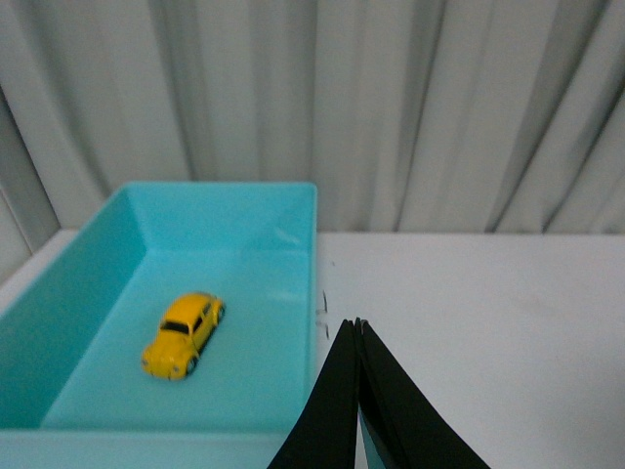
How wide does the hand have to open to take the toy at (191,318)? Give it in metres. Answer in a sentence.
To grasp the toy at (191,318), the gripper must open about 0.047 m.
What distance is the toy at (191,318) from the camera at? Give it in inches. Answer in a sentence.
Seen from the camera, the toy at (191,318) lies at a depth of 14.8 in.
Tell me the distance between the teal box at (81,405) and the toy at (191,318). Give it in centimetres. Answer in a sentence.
As the crow flies, the teal box at (81,405) to the toy at (191,318) is 12.0 cm.
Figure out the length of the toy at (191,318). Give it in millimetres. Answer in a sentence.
Physically, the toy at (191,318) is about 91 mm in length.
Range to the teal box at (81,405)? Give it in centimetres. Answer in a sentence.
Relative to the camera, the teal box at (81,405) sits at a depth of 34.6 cm.
